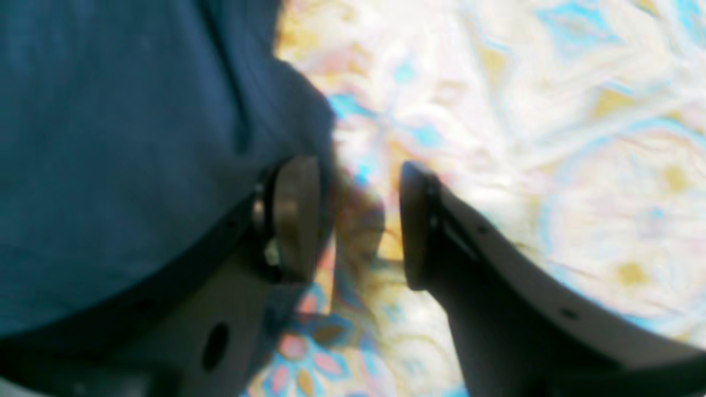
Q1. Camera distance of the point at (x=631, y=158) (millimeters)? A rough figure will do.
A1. 124

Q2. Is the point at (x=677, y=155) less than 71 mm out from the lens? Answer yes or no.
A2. No.

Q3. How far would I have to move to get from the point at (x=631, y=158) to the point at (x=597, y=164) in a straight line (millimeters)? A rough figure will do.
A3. 13

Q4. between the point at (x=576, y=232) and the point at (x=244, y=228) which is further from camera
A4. point at (x=576, y=232)

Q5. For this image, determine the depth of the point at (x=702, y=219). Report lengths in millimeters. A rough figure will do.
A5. 120

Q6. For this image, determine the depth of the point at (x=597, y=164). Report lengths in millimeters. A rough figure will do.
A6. 126

